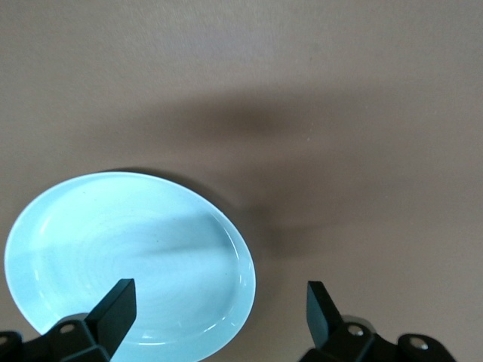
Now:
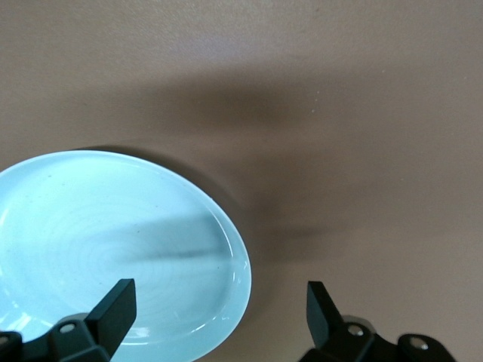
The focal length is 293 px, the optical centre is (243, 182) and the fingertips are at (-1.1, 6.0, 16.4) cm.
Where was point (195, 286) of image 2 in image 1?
[205, 290]
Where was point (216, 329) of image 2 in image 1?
[225, 331]
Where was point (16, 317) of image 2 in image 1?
[48, 319]
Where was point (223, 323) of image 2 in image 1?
[230, 325]
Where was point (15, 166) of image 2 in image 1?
[56, 186]
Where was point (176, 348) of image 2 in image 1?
[188, 347]
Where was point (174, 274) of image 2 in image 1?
[187, 278]
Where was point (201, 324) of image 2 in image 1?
[211, 325]
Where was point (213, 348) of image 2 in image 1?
[221, 347]
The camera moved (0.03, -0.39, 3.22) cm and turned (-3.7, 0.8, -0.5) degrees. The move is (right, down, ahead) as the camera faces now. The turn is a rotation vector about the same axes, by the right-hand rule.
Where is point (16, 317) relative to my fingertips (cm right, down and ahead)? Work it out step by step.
In image 1: (48, 319)
Lens distortion: small
With the camera's turn undone = (48, 319) rotated by (3.7, -0.8, 0.5) degrees = (46, 296)
Shift in x = 46 - 16 = 30 px
Pixels from centre = 46 - 243 = -197 px
Depth = (focal length * move right - pixels from centre * move ahead) / shift = (293 * 0.03 - (-197) * 3.22) / 30 = (8.79 - (-634.34)) / 30 = 643.13 / 30 = 21.4 cm
Right of the camera ~ -16.8 cm
Down from the camera ~ 10.0 cm
Offset = (right, down, depth) - fingertips = (-16.8, 10.0, 21.4) - (-1.1, 6.0, 16.4) = (-15.7, 4.0, 5.0) cm
Between the fingers? no
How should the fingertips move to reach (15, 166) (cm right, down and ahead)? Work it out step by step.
In image 1: (56, 186)
Lens distortion: small
With the camera's turn undone = (56, 186) rotated by (3.7, -0.8, 0.5) degrees = (50, 165)
Shift in x = 50 - 15 = 35 px
Pixels from centre = 50 - 243 = -193 px
Depth = (focal length * move right - pixels from centre * move ahead) / shift = (293 * 0.03 - (-193) * 3.22) / 35 = (8.79 - (-621.46)) / 35 = 630.25 / 35 = 18.0 cm
Right of the camera ~ -14.2 cm
Down from the camera ~ -1.0 cm
Offset = (right, down, depth) - fingertips = (-14.2, -1.0, 18.0) - (-1.1, 6.0, 16.4) = (-13.1, -7.0, 1.6) cm
Between the fingers? no
